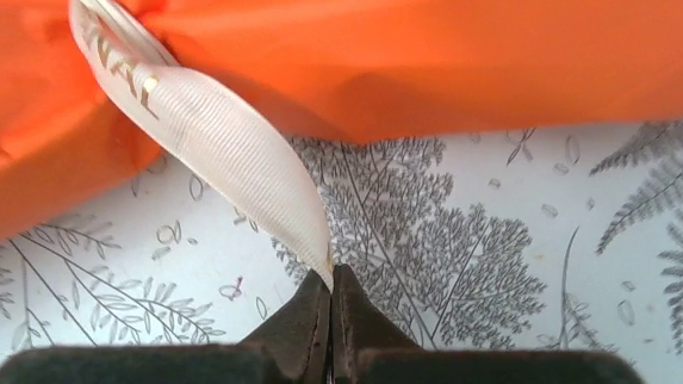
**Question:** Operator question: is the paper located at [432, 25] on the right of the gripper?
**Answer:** yes

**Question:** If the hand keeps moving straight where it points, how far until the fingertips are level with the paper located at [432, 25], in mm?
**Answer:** 29 millimeters

